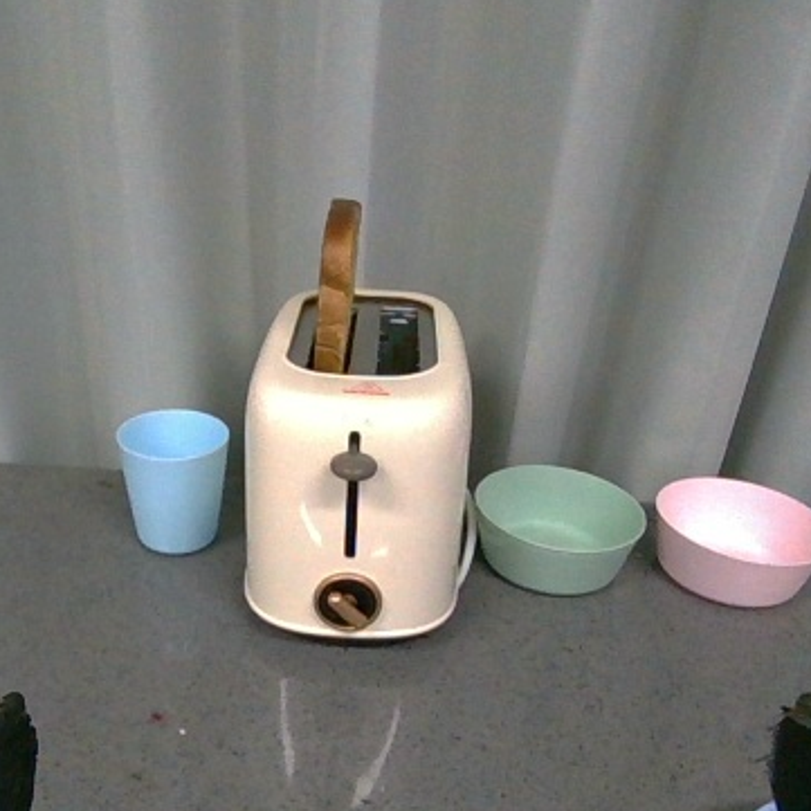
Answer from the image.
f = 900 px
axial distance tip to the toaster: 35.7 cm
